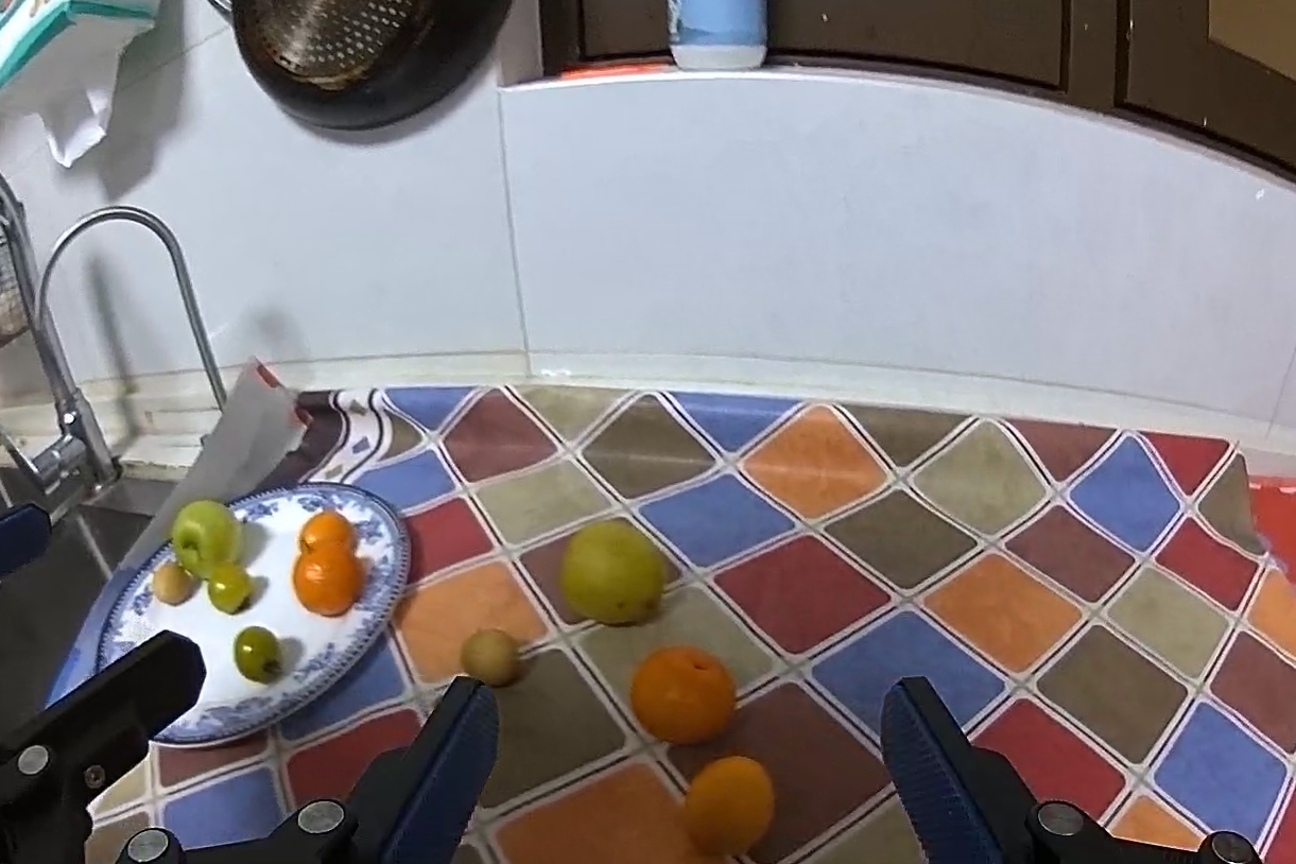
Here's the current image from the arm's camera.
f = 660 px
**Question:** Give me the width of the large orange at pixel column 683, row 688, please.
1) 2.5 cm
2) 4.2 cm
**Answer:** 2)

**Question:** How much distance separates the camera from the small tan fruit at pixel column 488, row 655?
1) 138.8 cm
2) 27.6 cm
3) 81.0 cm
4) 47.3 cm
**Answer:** 2)

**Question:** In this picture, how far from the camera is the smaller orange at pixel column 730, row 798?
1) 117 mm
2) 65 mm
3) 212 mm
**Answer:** 3)

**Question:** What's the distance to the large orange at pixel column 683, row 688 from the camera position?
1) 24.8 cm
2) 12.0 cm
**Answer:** 1)

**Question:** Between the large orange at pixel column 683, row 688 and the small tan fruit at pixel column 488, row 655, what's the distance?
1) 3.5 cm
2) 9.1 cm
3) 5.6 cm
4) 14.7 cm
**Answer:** 2)

